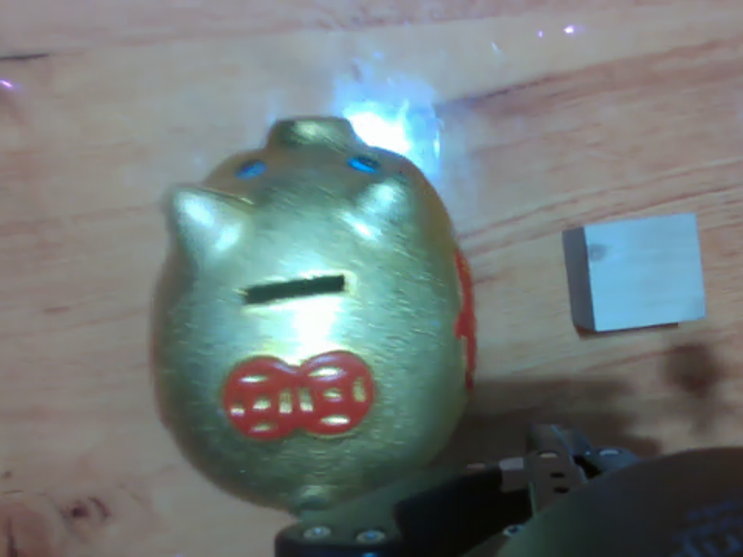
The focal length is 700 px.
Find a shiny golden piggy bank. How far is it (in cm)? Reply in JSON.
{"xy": [308, 310], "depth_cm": 23.8}
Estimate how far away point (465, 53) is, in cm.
35.8
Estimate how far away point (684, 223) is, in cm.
31.4
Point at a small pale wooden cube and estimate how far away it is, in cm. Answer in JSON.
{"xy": [636, 271], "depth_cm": 31.4}
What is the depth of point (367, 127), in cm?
35.6
